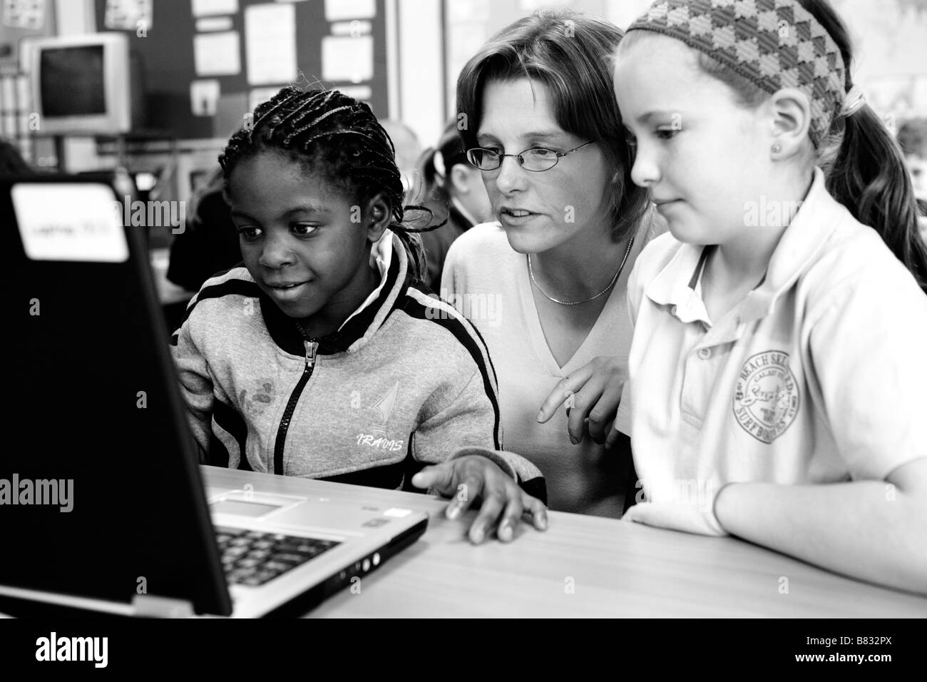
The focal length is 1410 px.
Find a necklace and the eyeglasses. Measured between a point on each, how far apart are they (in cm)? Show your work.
Necklace: pixel (584, 299), depth ≈ 153.9 cm
Eyeglasses: pixel (524, 158), depth ≈ 140.7 cm
Difference in the image plane ≈ 15.5 cm
Depth difference = 153.9 - 140.7 = 13.2 cm
Straight-line distance = √(difference in the image plane² + depth difference²) = √(15.5² + 13.2²) = 20.4 cm
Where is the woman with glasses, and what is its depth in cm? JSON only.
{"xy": [552, 249], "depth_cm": 153.8}
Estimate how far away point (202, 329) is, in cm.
136.9
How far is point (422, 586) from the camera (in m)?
0.971
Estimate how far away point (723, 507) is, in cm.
103.8
